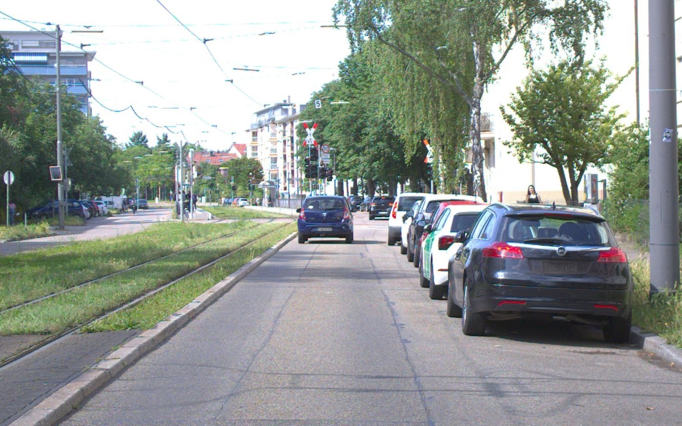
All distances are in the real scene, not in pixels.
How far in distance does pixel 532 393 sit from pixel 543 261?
13.5 feet

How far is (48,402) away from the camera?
1051 cm

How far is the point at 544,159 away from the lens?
68623 millimetres

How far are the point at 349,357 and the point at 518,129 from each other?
55562 millimetres

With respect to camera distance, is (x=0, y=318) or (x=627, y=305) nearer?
(x=627, y=305)

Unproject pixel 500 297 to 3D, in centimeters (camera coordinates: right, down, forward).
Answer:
(169, 89, 1614)

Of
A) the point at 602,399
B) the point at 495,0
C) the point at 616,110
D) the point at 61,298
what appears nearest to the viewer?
the point at 602,399

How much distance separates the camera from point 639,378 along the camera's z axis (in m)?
13.3

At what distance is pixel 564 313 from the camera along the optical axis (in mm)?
16894

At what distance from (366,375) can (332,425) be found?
8.99 feet

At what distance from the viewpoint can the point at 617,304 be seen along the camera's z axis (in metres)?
16.0

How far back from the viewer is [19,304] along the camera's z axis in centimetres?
1918

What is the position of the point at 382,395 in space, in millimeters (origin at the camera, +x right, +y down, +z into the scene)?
(318, 1388, 11635)

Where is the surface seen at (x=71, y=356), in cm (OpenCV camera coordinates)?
(-239, 126, 1347)

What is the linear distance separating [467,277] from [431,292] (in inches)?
181

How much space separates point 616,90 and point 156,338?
48.8m

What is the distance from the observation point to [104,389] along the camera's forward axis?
37.9 ft

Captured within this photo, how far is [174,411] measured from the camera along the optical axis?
1079cm

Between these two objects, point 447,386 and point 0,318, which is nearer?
point 447,386

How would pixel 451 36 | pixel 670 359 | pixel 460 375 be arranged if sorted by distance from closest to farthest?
pixel 460 375
pixel 670 359
pixel 451 36

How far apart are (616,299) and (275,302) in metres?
5.93

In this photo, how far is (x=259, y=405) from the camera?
10978 mm
